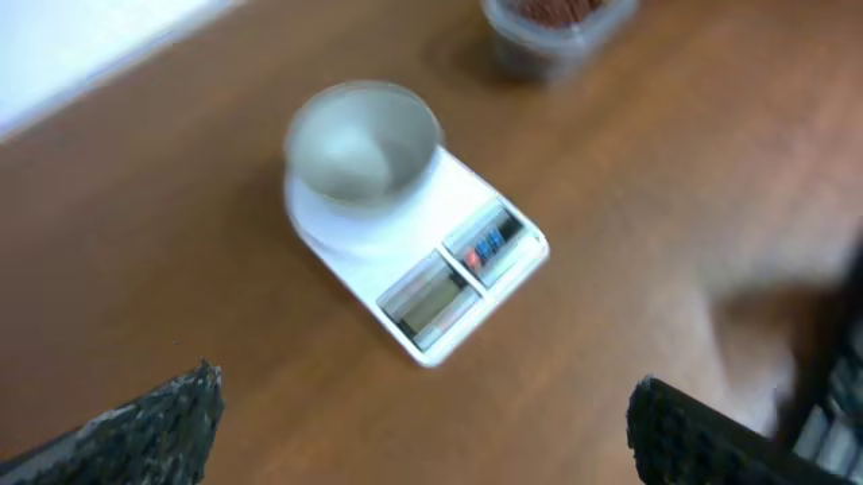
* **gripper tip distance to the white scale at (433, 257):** 0.273 meters.
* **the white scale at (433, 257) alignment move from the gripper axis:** 0.001 meters right / 0.101 meters down.
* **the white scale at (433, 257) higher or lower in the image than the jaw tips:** Higher.
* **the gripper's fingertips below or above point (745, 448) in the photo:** Above.
